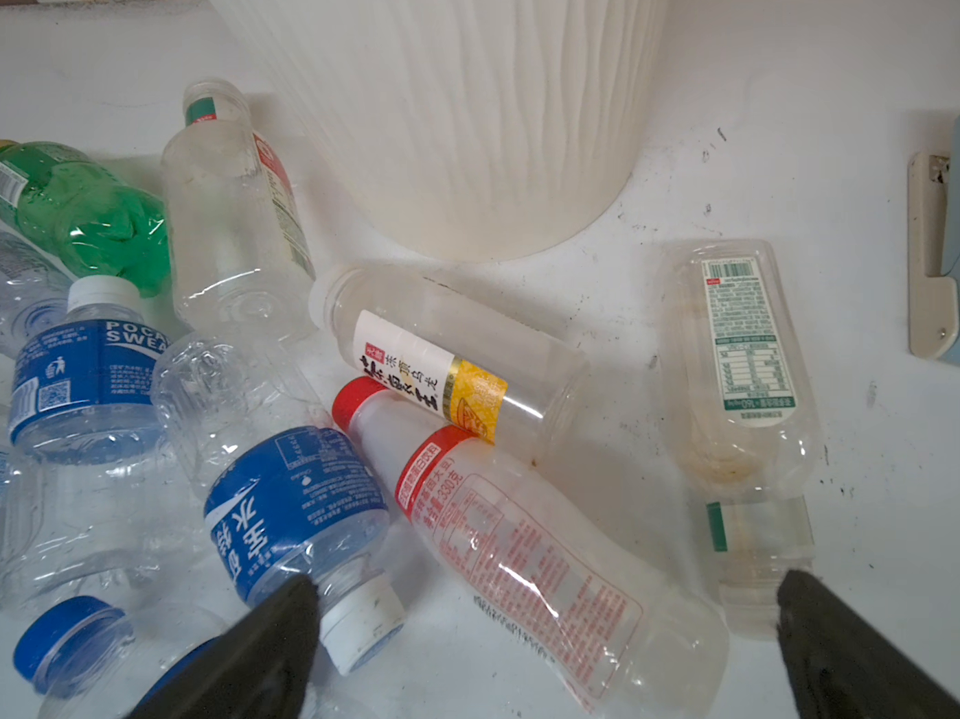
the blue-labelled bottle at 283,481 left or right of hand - Left.
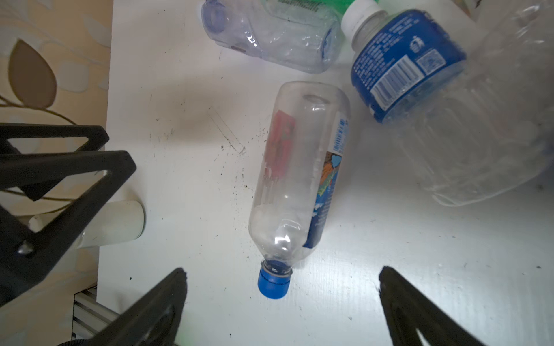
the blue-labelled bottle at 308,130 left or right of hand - Right.
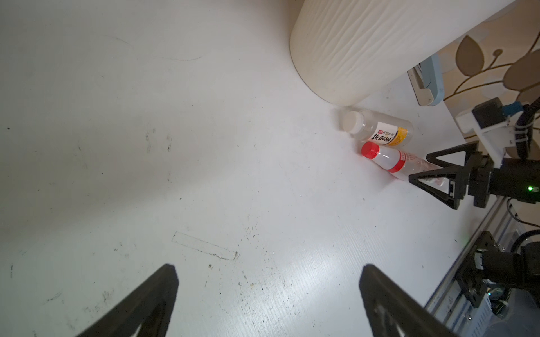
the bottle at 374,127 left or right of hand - Right.
